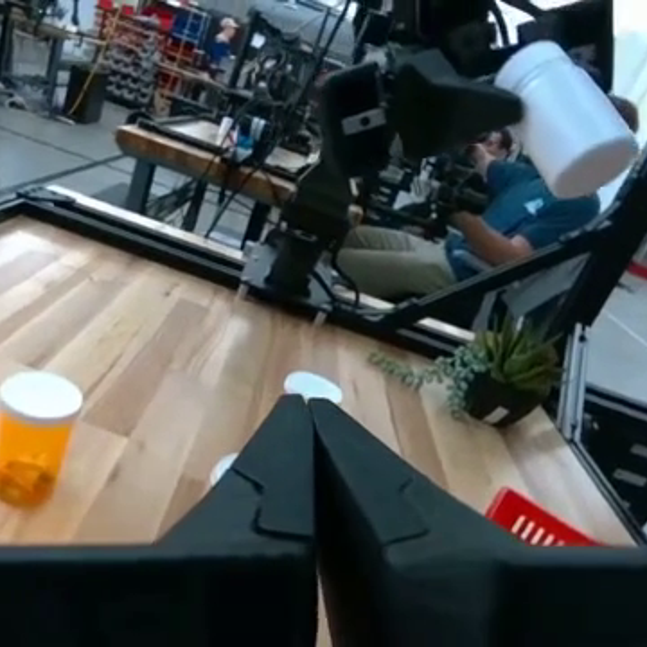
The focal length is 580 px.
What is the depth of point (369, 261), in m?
2.137
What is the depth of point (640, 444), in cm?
75.8
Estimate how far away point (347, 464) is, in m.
0.078
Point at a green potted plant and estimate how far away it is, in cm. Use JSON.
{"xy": [500, 374], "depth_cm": 60.6}
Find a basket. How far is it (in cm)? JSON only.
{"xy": [516, 514], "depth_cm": 38.9}
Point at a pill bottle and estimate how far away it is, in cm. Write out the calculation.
Pixel: (42, 398)
Endpoints: (7, 501), (48, 373)
Span in pixels = sqrt((48 - 7)^2 + (501 - 373)^2) = 134 px
Real span ≈ 7.9 cm
Distance = focal length * real span / span in pixels = 580 * 7.9 / 134 = 34.2 cm
